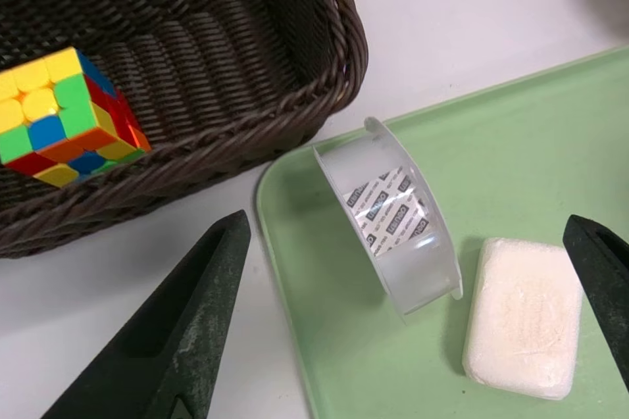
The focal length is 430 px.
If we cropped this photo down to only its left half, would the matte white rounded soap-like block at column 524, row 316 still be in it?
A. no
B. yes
A. no
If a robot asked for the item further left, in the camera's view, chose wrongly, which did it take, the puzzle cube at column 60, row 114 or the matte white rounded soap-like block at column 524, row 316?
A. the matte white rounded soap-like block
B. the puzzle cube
A. the matte white rounded soap-like block
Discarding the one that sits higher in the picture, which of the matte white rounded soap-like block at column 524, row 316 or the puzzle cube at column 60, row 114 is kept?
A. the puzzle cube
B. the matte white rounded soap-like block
B. the matte white rounded soap-like block
